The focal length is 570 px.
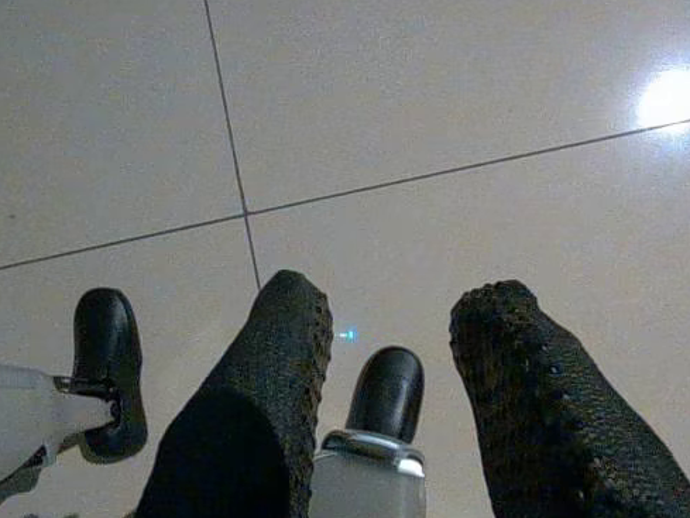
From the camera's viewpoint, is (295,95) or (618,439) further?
(295,95)

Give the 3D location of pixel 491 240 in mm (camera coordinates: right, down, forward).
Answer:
(165, -21, 630)

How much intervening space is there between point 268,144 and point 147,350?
0.894 ft

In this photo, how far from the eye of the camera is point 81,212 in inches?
26.13

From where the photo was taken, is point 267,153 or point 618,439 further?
point 267,153

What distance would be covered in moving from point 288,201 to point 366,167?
0.096 meters

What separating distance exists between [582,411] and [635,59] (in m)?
0.689

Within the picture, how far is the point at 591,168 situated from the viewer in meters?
0.628

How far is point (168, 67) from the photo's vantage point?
66.5 cm

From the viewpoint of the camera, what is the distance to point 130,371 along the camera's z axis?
0.626 m

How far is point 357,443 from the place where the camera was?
0.260 metres

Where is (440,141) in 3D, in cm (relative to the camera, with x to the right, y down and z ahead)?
(10.9, -13.3, 63.7)

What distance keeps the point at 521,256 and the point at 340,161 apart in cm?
22.9

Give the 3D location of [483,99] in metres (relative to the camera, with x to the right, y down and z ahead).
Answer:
(0.158, -0.181, 0.636)

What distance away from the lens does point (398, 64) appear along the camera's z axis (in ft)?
2.109

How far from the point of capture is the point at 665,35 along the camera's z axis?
0.630 meters

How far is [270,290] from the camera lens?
89mm

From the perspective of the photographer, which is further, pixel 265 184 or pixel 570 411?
pixel 265 184

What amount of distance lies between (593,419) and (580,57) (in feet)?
2.190

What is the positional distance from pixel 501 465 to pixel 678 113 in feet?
2.223

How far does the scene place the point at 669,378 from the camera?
60.9cm
